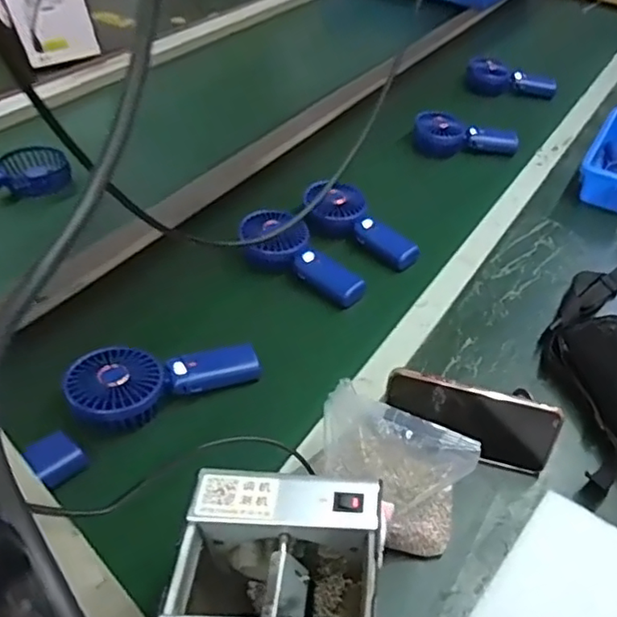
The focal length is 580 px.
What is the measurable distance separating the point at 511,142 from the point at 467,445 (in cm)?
69.6

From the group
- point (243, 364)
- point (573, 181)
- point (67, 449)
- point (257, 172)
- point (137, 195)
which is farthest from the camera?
point (137, 195)

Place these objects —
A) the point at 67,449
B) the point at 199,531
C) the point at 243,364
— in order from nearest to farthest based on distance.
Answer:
the point at 199,531, the point at 67,449, the point at 243,364

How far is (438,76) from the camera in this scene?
45.95 inches

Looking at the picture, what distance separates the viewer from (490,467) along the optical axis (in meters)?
0.558

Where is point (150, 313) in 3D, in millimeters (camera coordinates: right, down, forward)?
(-175, 12, 731)

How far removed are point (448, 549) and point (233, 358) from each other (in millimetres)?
302

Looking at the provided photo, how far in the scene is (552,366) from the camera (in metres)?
0.630

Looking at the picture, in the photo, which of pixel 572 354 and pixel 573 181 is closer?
pixel 572 354

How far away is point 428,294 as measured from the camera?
738mm

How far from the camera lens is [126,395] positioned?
2.002 ft

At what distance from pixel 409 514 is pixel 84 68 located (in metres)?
1.031

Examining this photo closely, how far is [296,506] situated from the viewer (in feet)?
1.242

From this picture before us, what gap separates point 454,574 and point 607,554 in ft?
0.467

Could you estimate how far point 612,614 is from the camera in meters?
0.433

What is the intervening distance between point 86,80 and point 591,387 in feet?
3.254

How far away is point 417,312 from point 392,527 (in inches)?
12.03

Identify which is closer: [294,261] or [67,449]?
[67,449]

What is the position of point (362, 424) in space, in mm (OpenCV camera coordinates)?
(47, 99, 483)

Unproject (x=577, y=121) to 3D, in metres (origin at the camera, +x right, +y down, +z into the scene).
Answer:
(0.498, -0.343, 1.057)

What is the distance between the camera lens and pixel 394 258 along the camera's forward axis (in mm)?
784

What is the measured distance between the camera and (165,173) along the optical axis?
5.448 feet

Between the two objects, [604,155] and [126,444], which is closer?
[126,444]
